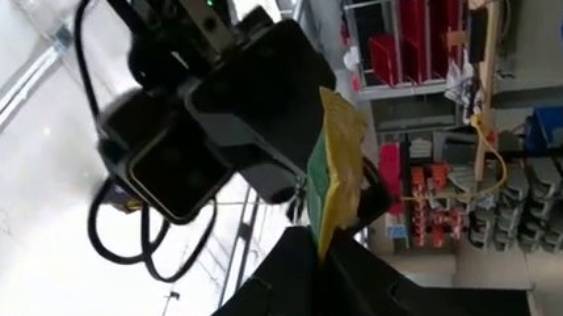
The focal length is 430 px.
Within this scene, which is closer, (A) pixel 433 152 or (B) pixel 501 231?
(A) pixel 433 152

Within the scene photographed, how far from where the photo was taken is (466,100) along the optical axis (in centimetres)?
242.6

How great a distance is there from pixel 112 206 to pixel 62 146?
61.3 cm

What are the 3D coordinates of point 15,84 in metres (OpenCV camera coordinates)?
(-1.472, -0.405, 2.328)

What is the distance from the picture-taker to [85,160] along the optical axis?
2814 millimetres

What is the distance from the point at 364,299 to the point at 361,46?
5.313 meters

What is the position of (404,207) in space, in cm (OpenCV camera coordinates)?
(89.0, 36.3, 306.6)

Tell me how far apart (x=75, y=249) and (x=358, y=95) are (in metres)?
3.912

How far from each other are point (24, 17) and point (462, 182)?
284.3cm

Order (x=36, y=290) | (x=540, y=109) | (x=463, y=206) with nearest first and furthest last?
(x=36, y=290) < (x=463, y=206) < (x=540, y=109)

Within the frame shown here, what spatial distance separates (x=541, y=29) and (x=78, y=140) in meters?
3.508

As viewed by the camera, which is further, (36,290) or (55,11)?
(55,11)

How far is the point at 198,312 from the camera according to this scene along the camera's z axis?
12.029 ft

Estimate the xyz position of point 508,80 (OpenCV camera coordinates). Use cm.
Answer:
(235.5, -79.9, 444.2)

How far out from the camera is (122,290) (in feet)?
9.998

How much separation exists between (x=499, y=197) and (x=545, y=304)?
6.401 feet

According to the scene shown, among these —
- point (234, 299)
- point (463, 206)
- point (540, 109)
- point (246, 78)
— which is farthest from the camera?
point (540, 109)

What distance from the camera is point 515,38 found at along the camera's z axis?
4129 mm

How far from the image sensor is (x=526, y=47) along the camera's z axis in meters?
3.756

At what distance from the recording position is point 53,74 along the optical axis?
260.5 cm

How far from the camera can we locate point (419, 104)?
5.300 meters

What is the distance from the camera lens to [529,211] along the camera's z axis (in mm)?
2847

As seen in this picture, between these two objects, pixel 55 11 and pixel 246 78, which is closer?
pixel 246 78
